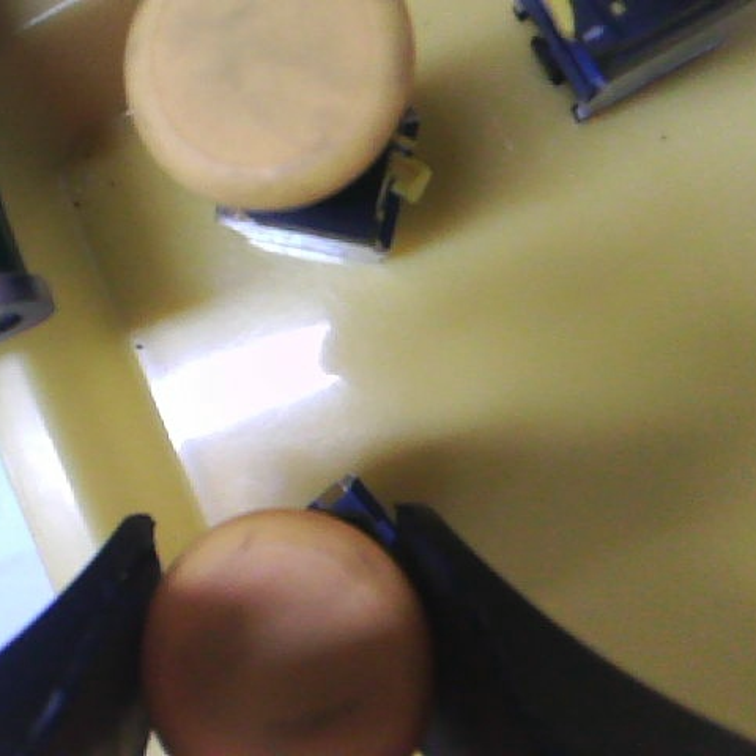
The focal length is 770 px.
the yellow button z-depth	4 in
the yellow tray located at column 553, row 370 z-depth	7 in
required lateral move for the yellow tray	Right
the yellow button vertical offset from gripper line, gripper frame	3 in up
